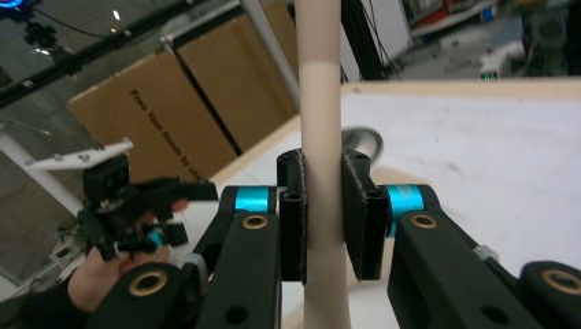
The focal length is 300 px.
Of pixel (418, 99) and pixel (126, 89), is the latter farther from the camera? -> yes
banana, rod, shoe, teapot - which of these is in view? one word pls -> Rod
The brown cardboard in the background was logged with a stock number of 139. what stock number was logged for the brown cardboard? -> The cardboard's stock number is 139.
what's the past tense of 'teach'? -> It's 'taught'
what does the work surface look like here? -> White tabletop with a pale edge
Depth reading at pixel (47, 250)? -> 2.40 meters
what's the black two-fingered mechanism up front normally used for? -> Gripping and holding objects
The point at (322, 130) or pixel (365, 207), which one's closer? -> pixel (365, 207)
